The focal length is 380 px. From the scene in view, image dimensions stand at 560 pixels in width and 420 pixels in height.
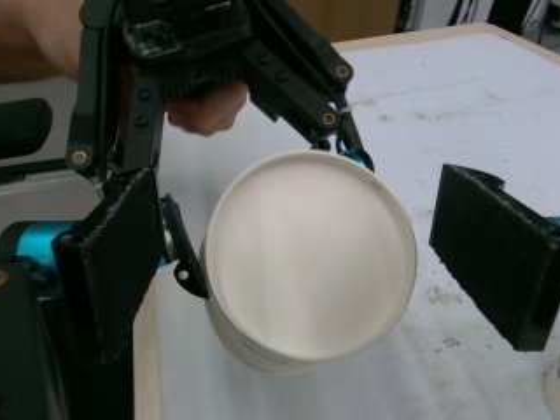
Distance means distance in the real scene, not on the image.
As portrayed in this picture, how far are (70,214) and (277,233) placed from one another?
131.0 centimetres

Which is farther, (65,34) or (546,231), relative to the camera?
(65,34)

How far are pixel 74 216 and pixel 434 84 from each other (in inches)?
45.26

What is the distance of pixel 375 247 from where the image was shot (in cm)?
9.7

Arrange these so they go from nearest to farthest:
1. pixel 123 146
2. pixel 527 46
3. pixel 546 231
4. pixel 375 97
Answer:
pixel 546 231, pixel 123 146, pixel 375 97, pixel 527 46

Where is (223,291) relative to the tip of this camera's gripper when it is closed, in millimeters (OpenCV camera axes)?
(-19, 12, -19)

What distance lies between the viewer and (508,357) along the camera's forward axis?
210 millimetres

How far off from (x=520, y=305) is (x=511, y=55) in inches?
21.75

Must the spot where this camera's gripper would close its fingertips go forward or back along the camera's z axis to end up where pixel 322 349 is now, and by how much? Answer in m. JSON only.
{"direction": "back", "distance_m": 0.021}

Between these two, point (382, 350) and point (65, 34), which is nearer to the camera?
point (65, 34)

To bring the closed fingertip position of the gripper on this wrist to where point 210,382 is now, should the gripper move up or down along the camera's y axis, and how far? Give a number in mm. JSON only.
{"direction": "down", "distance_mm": 85}

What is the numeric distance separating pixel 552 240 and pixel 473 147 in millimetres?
322

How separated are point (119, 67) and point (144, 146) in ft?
0.12

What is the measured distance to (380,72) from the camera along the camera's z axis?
1.565ft

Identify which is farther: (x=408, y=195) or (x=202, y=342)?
(x=408, y=195)

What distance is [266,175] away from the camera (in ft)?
0.33

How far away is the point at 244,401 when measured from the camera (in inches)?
7.72

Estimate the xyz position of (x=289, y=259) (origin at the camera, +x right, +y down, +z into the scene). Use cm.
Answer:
(0.2, 1.3, 9.6)

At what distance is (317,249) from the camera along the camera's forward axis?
3.82 inches

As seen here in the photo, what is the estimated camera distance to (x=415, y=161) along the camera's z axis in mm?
341

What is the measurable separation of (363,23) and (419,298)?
180.7 cm

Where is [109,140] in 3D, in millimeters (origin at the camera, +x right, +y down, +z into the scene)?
(-64, -26, 140)

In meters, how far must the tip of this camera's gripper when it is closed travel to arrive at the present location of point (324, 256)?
0.02

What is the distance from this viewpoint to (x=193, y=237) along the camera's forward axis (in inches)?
11.06

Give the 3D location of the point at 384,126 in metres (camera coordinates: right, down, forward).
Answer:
(0.104, -0.083, 0.384)

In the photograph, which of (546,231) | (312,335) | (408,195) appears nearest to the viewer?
(546,231)

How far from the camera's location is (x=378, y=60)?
504 mm
